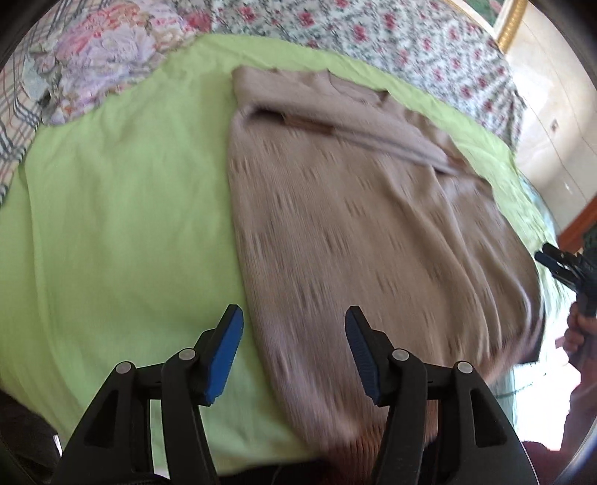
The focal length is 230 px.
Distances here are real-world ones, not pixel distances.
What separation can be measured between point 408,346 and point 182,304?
15.1 centimetres

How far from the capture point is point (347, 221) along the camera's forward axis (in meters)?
0.183

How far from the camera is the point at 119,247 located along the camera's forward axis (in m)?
0.121

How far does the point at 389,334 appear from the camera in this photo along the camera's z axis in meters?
0.140

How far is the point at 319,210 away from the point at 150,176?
144mm

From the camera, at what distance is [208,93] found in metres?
0.259

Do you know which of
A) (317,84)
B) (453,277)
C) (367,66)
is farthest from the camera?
(367,66)

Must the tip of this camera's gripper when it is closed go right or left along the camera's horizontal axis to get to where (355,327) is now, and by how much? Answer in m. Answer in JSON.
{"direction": "right", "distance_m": 0.027}

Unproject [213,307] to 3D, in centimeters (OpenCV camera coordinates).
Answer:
(-4.6, 3.3, 12.3)

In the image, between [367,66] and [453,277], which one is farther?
[367,66]

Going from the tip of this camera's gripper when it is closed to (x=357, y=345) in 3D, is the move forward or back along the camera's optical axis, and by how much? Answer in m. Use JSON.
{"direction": "back", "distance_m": 0.040}

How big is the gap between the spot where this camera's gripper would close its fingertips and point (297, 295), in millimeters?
11

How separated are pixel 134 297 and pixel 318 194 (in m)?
0.159

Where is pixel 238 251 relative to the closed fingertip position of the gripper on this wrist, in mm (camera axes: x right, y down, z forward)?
(-35, -34, 14)

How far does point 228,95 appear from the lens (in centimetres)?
26.5

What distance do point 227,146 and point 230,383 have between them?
194 millimetres

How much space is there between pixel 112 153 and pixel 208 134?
10.3 cm

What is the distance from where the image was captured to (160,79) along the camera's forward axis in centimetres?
26.7

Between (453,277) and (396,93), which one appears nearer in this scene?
(453,277)

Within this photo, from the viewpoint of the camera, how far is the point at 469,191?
1.019 ft

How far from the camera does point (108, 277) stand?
10.9 centimetres

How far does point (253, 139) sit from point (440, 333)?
0.239m

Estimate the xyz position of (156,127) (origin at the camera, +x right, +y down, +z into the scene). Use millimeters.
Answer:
(-151, -135, 193)

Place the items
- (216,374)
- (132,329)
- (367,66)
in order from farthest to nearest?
(367,66)
(132,329)
(216,374)

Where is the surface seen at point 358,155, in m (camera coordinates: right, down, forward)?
(0.075, -0.111, 0.246)

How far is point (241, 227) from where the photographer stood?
0.497 ft

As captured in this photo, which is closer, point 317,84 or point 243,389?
point 243,389
